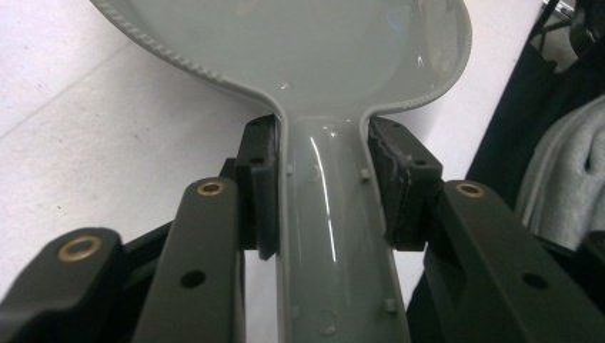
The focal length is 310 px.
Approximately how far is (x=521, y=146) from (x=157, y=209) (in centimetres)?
31.0

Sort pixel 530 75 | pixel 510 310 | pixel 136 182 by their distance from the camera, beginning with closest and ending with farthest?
1. pixel 510 310
2. pixel 136 182
3. pixel 530 75

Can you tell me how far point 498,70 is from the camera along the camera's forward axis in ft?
0.71

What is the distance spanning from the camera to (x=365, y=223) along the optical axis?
90 millimetres

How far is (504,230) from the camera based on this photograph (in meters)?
0.06

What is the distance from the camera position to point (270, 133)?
0.10 m

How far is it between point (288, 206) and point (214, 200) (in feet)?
0.08

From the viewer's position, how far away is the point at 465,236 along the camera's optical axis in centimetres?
6.4

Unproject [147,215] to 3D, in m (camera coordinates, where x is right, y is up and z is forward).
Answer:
(-0.068, -0.019, 0.136)

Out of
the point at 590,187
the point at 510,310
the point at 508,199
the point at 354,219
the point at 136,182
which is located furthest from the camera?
the point at 508,199

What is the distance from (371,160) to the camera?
99 mm

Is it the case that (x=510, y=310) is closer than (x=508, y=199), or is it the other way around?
(x=510, y=310)

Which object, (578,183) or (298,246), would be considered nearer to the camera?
(298,246)

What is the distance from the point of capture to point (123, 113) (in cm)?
15.0

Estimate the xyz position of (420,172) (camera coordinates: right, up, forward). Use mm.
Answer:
(30, 0, 79)

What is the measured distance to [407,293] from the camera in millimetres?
148

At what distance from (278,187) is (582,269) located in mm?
71

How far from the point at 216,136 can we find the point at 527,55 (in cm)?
39.0

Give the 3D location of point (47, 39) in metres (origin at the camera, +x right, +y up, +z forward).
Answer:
(-0.128, 0.067, 0.155)

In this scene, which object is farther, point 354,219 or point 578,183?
point 578,183

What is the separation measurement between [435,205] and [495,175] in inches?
9.29

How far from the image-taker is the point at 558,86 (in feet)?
1.10
